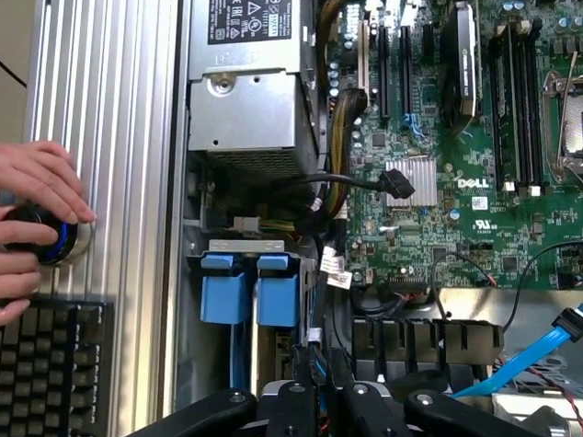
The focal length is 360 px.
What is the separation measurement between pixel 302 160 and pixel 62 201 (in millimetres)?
270

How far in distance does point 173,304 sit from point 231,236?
0.073 meters

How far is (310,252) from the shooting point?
32.6 cm

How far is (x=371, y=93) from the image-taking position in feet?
1.126

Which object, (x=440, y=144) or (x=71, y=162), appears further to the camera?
(x=71, y=162)

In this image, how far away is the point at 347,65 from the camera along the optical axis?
1.161 feet

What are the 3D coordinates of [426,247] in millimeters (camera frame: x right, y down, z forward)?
(122, 27, 326)

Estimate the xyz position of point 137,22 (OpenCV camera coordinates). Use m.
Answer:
(-0.183, -0.232, 0.426)

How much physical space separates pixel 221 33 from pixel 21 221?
0.890ft

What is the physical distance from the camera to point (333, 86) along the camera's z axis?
349 mm

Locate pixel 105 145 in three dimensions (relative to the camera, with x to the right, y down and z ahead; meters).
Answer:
(-0.214, -0.083, 0.413)

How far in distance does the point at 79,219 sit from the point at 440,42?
395mm

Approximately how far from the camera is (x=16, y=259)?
32.9 cm

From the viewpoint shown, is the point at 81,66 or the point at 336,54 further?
the point at 81,66

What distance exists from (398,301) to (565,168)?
0.604 feet

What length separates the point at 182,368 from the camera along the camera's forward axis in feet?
0.678

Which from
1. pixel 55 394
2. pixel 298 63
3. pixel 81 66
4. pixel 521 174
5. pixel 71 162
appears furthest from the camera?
pixel 81 66

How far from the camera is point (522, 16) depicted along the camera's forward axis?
33.6 centimetres

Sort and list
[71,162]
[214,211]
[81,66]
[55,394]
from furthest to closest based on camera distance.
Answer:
[81,66] → [71,162] → [55,394] → [214,211]

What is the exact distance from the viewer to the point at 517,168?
293mm

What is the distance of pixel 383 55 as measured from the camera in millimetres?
346

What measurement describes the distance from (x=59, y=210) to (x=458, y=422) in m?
0.387
